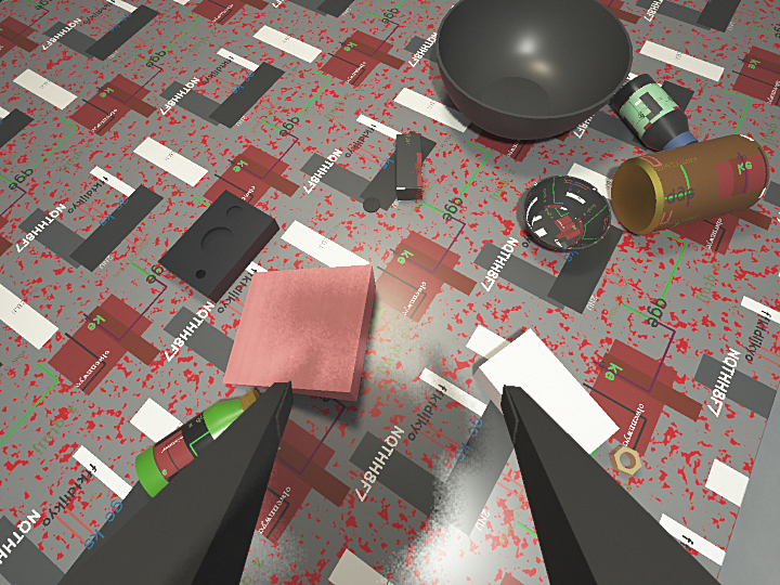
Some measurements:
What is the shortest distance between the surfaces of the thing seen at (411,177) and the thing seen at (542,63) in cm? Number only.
4.6

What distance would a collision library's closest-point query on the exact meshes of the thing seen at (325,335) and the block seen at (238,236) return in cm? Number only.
1.0

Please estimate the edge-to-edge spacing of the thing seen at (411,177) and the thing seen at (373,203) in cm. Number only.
1.9

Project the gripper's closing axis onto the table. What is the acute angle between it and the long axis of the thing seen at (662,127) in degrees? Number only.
66

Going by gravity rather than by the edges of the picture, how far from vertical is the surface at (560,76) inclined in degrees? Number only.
50

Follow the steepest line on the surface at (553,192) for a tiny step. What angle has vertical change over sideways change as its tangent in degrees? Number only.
61

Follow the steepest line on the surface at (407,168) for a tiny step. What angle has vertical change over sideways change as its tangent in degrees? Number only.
0

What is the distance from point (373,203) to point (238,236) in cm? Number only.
14.3

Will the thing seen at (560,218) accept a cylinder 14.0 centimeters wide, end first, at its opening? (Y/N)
N

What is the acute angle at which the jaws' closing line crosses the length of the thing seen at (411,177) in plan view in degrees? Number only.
89

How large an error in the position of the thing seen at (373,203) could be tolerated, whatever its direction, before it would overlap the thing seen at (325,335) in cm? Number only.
8.4

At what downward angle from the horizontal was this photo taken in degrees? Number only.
68

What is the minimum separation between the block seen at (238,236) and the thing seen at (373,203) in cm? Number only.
9.1

